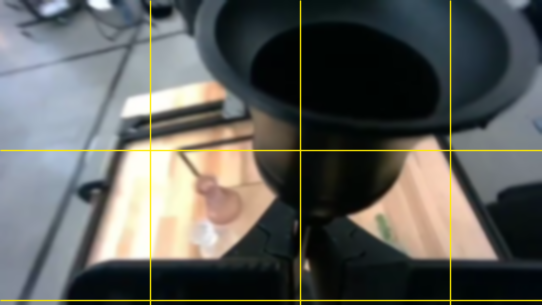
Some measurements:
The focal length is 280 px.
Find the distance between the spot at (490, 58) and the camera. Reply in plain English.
Approximately 6.0cm.
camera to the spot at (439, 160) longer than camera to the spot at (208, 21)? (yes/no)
Yes
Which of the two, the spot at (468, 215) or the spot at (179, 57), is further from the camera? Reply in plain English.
The spot at (179, 57) is further.
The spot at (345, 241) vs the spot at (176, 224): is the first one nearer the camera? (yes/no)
Yes
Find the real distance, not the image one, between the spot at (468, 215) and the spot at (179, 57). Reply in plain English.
Best guess: 256.1cm.
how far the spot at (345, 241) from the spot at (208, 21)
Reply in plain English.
They're about 6.1cm apart.
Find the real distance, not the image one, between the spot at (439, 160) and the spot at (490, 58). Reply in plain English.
About 53.5cm apart.
